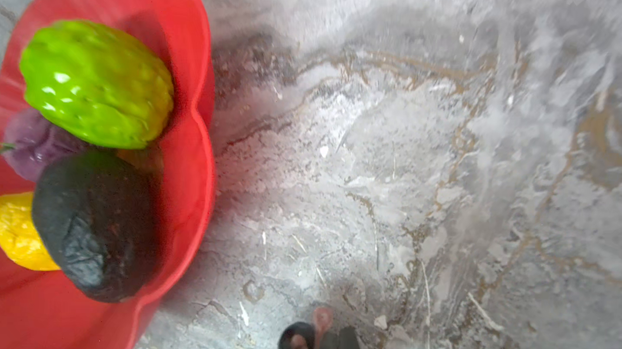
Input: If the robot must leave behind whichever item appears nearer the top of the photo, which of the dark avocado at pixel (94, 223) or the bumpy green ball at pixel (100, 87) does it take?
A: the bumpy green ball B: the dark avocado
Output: B
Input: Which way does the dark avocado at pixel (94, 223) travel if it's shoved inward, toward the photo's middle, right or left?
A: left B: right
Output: B
